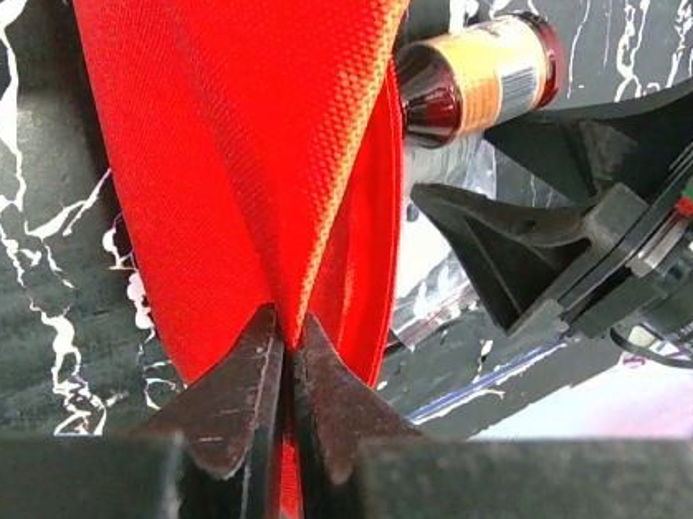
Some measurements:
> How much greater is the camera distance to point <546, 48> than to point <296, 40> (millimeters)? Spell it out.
one hundred seventy-five millimetres
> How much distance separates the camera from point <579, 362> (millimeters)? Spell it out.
five hundred forty-two millimetres
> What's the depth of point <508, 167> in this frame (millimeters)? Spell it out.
three hundred sixty-four millimetres
